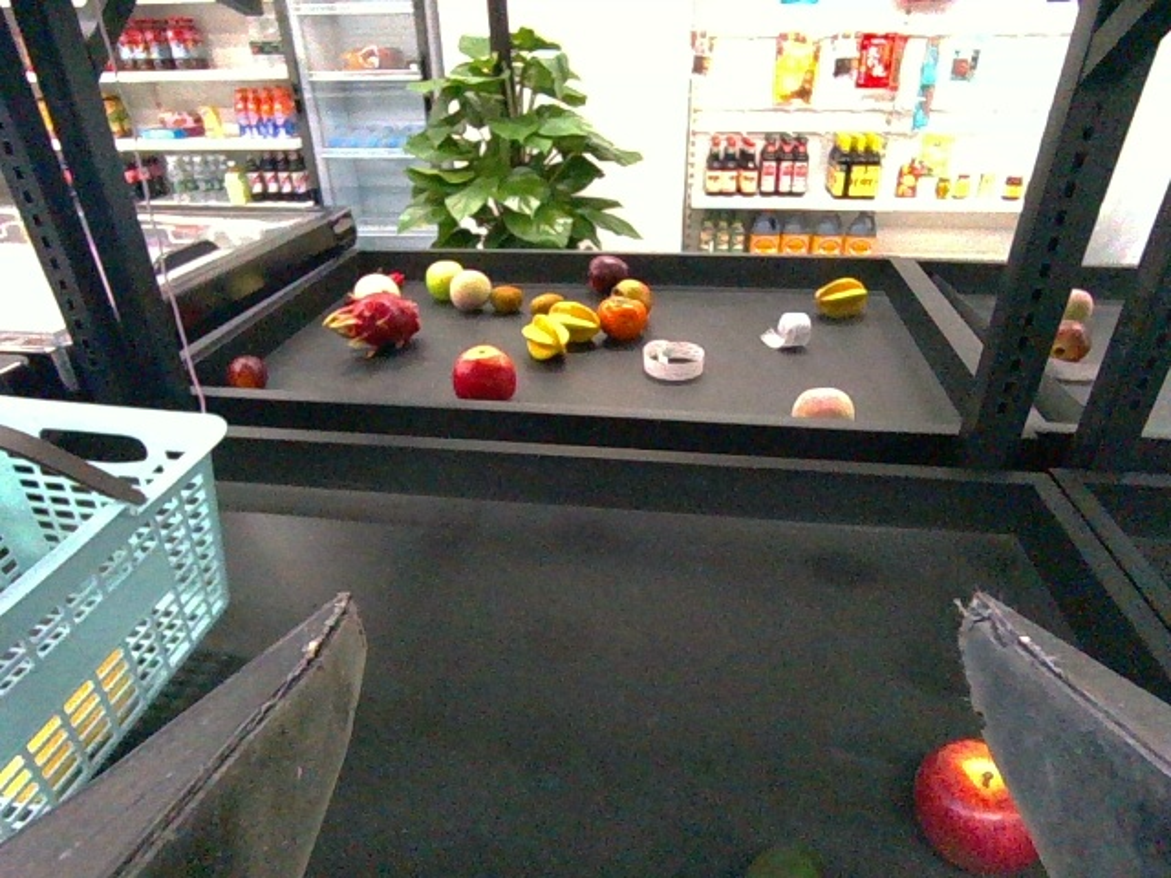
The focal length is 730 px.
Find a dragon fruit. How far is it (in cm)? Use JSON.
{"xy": [376, 321], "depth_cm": 119.8}
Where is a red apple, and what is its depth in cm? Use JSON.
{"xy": [485, 374], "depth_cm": 103.9}
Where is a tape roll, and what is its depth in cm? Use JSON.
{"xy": [668, 361], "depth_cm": 115.8}
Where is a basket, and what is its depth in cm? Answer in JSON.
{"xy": [112, 586], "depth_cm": 49.2}
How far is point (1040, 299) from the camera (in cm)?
69.7
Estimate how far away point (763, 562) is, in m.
0.76
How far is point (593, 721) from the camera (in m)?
0.60
